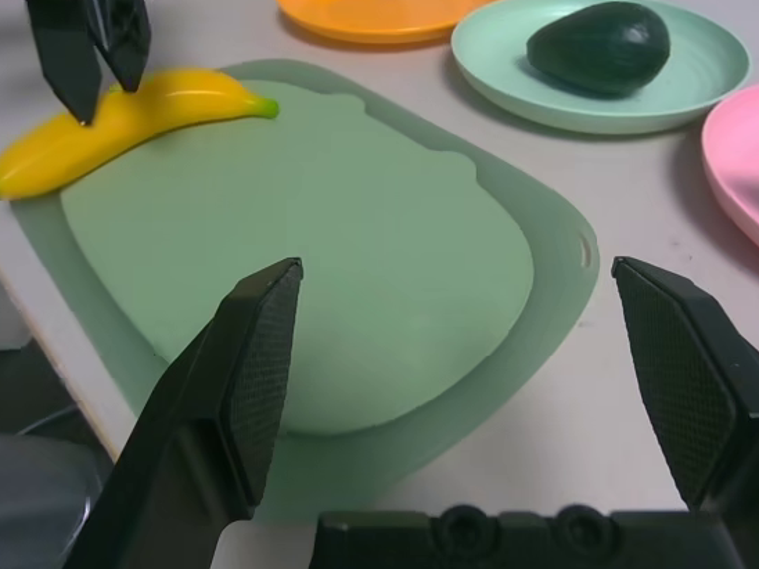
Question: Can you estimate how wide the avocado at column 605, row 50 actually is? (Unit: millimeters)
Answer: approximately 54 millimeters

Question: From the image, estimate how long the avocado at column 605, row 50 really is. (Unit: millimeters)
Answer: approximately 88 millimeters

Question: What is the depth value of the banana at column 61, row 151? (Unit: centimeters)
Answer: approximately 29.6 centimeters

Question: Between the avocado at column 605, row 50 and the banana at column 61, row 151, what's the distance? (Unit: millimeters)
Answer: approximately 317 millimeters

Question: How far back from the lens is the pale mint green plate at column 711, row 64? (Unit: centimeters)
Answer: approximately 36.6 centimeters

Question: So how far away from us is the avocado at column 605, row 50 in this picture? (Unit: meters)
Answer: approximately 0.327 meters

